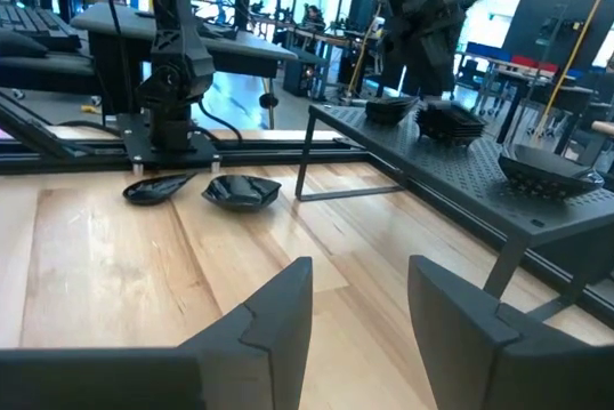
Taking x to grow rightward, would the offset dx = x_object - x_centre for the glossy black teardrop-shaped mini plate at column 151, row 190 be positive or negative?
Negative
Would tapping the glossy black teardrop-shaped mini plate at column 151, row 190 from the right move it closer to the middle of the image?
No
